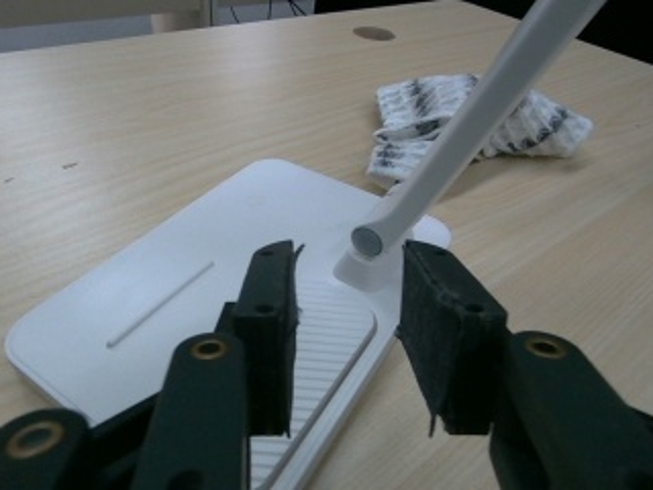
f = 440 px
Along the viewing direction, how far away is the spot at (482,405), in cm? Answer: 7.7 cm
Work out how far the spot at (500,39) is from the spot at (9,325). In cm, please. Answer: 58.0 cm
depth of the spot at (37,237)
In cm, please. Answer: 21.3 cm
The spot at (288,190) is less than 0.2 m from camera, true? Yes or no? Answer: No
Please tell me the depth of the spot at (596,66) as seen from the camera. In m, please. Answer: 0.508 m
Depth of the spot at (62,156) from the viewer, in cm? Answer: 26.7 cm
